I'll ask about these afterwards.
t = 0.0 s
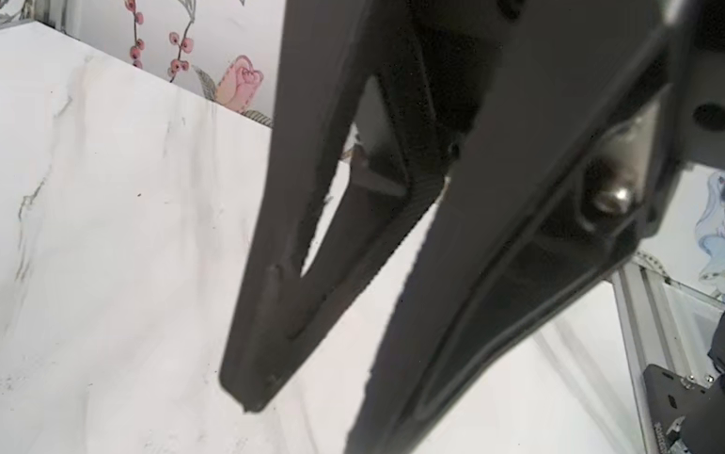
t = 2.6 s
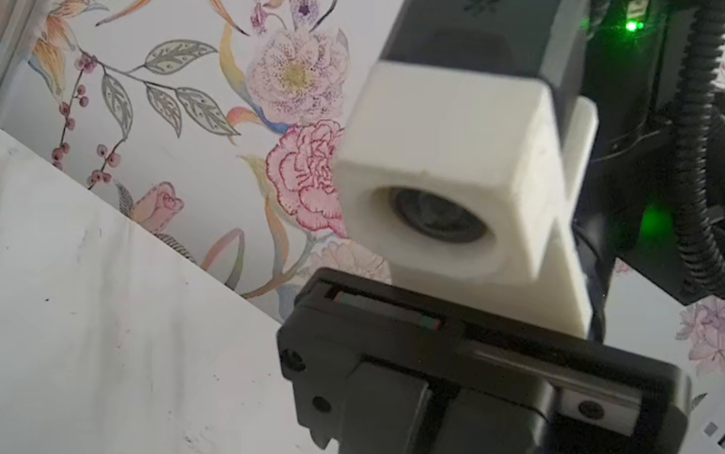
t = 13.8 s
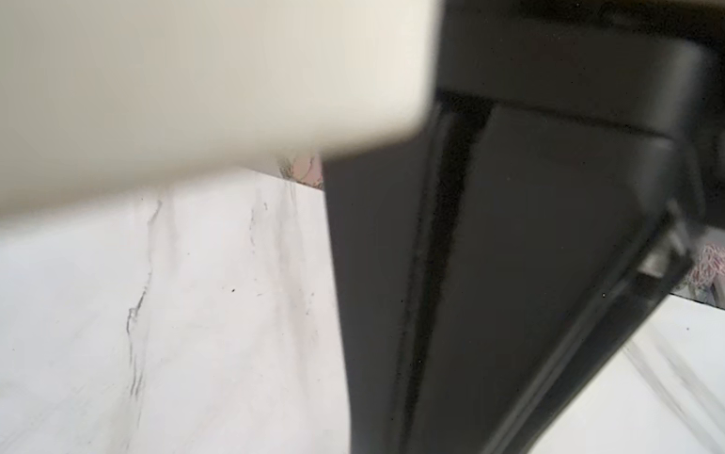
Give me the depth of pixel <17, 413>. Somewhere near 0.382 m.
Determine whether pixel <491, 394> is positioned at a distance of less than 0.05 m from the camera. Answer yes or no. No.
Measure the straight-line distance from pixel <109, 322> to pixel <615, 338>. Somewhere around 0.430 m.
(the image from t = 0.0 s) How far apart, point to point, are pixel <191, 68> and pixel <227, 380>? Around 0.740 m.
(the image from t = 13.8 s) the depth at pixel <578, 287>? About 0.073 m from the camera.
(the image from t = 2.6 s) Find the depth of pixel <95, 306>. 0.529 m or so.
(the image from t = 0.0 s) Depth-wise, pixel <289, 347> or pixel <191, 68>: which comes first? Pixel <289, 347> is closer to the camera.
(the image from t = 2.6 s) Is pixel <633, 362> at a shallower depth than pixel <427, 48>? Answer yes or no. No.
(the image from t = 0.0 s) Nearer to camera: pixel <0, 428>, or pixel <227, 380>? Pixel <227, 380>, it seems.
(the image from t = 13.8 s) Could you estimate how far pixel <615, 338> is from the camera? 0.113 m from the camera.
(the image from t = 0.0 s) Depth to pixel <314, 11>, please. Roughly 0.117 m from the viewpoint.
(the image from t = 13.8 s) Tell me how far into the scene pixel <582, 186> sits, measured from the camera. Approximately 0.071 m.
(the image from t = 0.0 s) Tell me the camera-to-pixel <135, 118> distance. Estimated at 0.621 m.
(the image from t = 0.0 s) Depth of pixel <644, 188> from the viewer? Approximately 0.121 m.
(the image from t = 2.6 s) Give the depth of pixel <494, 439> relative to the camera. That's 0.138 m.
